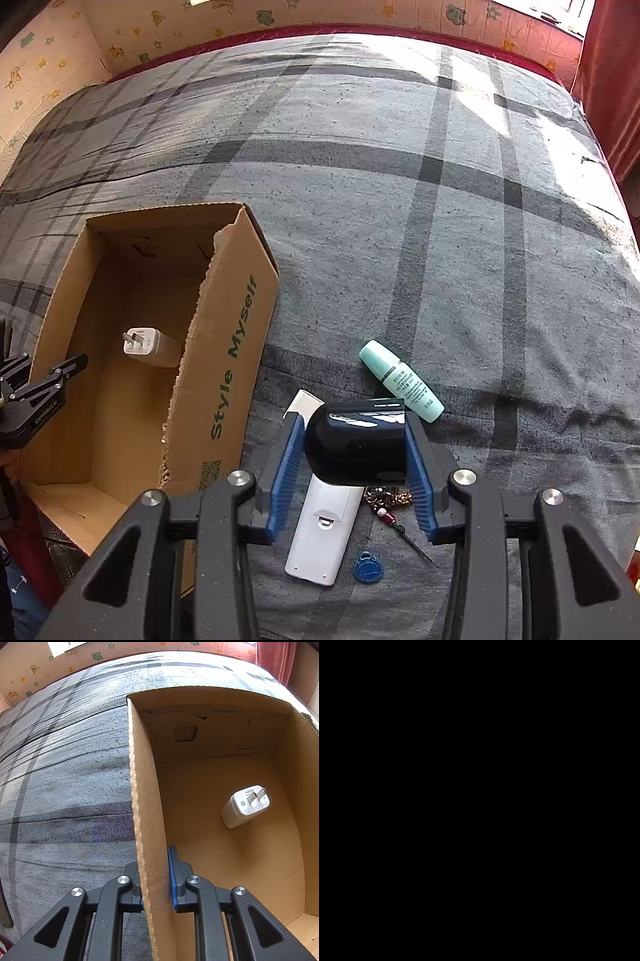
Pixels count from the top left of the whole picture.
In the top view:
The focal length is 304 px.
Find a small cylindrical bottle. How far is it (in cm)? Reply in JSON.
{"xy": [400, 380], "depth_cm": 24.8}
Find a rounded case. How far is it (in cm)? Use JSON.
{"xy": [358, 446], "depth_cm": 10.6}
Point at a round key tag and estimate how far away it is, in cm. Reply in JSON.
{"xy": [367, 567], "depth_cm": 21.4}
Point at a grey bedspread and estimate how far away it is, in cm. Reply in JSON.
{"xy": [407, 207], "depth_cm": 32.4}
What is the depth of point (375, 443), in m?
0.105
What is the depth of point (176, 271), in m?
0.300
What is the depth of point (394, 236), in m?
0.312
